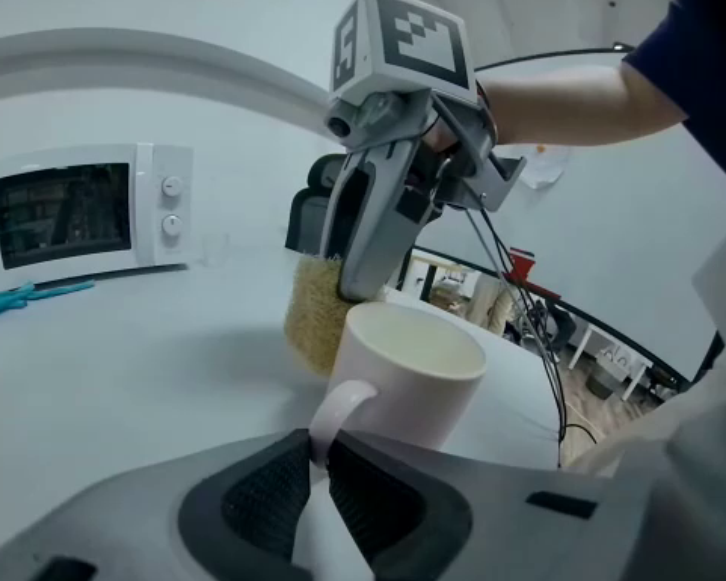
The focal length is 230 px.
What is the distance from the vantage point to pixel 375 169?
13.8 centimetres

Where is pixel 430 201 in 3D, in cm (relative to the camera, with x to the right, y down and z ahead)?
(4.1, -5.2, 13.3)

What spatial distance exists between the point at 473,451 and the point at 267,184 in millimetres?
1097

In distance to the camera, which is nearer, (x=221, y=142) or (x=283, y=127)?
(x=221, y=142)

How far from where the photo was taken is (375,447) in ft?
0.265

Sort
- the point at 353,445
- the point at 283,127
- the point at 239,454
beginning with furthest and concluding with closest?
the point at 283,127, the point at 353,445, the point at 239,454

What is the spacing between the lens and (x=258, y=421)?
13.7cm

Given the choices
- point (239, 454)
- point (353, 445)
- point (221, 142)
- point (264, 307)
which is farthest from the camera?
point (221, 142)

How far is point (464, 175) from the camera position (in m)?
0.144

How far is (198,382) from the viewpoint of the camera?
0.152 m

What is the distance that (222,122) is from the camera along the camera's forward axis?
68.4 cm

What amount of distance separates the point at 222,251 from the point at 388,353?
1.700ft

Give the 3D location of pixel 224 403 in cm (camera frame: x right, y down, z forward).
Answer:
(-10.6, 8.8, 14.2)

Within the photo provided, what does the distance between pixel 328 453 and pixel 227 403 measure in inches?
4.17

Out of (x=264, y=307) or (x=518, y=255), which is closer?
(x=264, y=307)

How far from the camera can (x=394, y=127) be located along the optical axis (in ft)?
0.406

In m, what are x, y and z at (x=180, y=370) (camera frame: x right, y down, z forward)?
(-0.164, 0.071, 0.157)

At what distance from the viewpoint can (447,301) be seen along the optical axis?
2905mm

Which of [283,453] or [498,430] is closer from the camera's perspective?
[283,453]

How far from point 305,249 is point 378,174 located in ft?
2.508

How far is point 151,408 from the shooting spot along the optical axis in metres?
0.110

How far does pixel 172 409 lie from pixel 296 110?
1.229 m

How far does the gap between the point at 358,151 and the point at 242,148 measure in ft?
2.981
